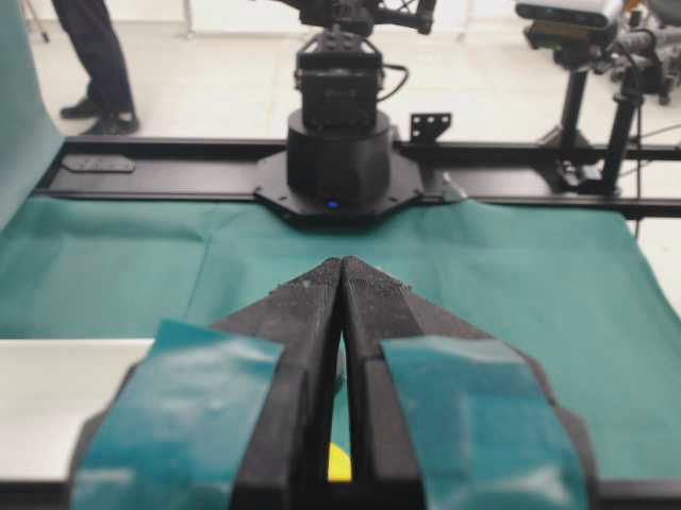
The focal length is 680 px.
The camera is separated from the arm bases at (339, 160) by 0.76 meters.
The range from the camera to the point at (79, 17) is 2.58 meters.
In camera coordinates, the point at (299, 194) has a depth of 0.80 meters.
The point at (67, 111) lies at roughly 2.99 meters from the camera.
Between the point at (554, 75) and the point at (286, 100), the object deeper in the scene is the point at (554, 75).
